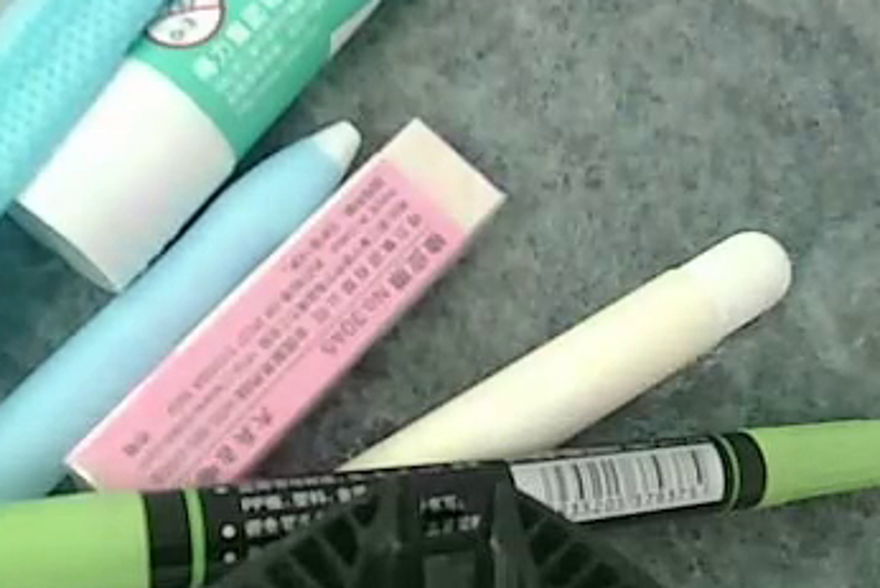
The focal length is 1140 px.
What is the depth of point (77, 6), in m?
0.134
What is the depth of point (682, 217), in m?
0.166
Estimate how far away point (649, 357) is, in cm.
14.8
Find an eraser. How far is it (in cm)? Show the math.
Position in the image: (293, 339)
Edges: (242, 286), (337, 382)
Span in pixels = √((337 − 242)² + (382 − 286)²) = 135 px
Real span ≈ 1.6 cm
Depth = focal length × real span / span in pixels = 1140 × 1.6 / 135 = 13.5 cm
